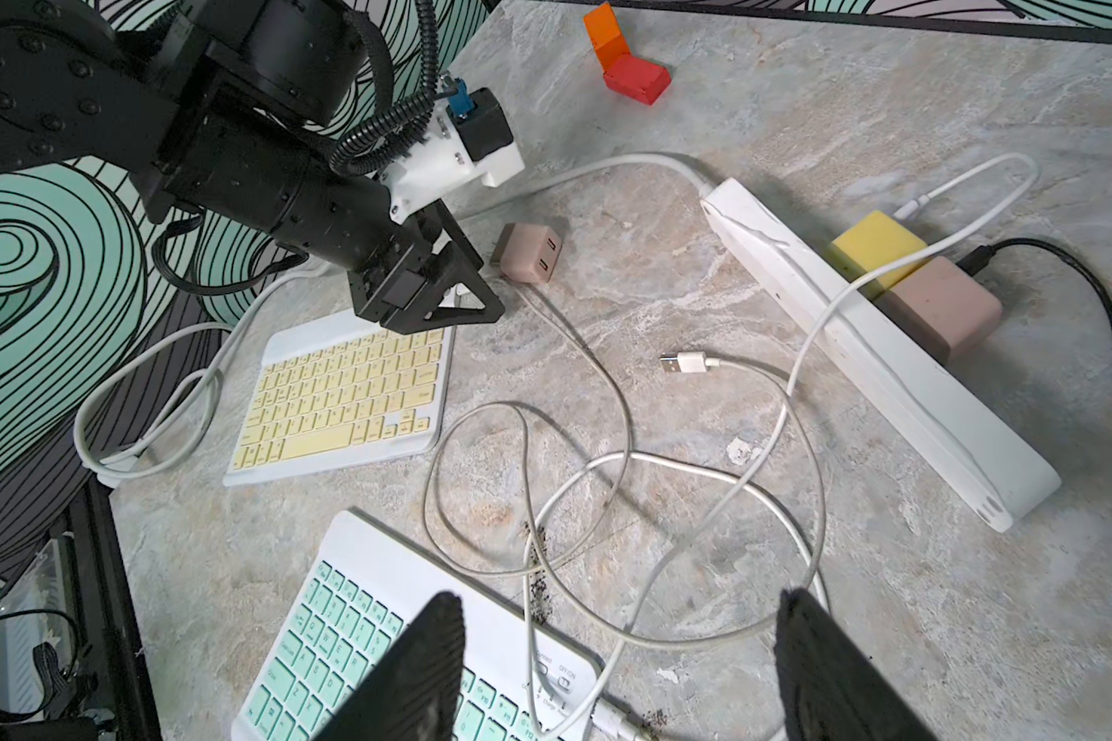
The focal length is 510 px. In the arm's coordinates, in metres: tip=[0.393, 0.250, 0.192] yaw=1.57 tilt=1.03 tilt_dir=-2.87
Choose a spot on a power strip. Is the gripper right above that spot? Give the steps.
Power strip: pixel (990, 467)
Going straight down, the gripper lands at: (773, 627)
Offset right in the image ≈ 0.098 m
Offset up in the image ≈ 0.053 m
Image right, in the arm's axes = (cos(yaw), sin(yaw)) = (cos(1.57), sin(1.57)) = (0.001, 1.000)
Image up, in the arm's axes = (-sin(yaw), cos(yaw)) = (-1.000, 0.001)
Move = offset right × image right + offset up × image up = 0.098 × (0.001, 1.000) + 0.053 × (-1.000, 0.001) = (-0.053, 0.098) m
Target = tip + move = (0.393, 0.250) + (-0.053, 0.098) = (0.340, 0.348) m
Distance to move = √((-0.053)² + 0.098²) = 0.111 m
Lined up (within 0.02 m)? 0.111 ≥ 0.02, so no
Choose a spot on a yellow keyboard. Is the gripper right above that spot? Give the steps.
Yellow keyboard: pixel (347, 401)
Going straight down, the gripper lands at: (773, 627)
Offset right in the image ≈ -0.343 m
Offset up in the image ≈ 0.162 m
Image right, in the arm's axes = (cos(yaw), sin(yaw)) = (cos(1.57), sin(1.57)) = (0.001, 1.000)
Image up, in the arm's axes = (-sin(yaw), cos(yaw)) = (-1.000, 0.001)
Move = offset right × image right + offset up × image up = -0.343 × (0.001, 1.000) + 0.162 × (-1.000, 0.001) = (-0.162, -0.343) m
Target = tip + move = (0.393, 0.250) + (-0.162, -0.343) = (0.231, -0.093) m
Distance to move = √((-0.162)² + (-0.343)²) = 0.379 m
Lined up (within 0.02 m)? 0.379 ≥ 0.02, so no
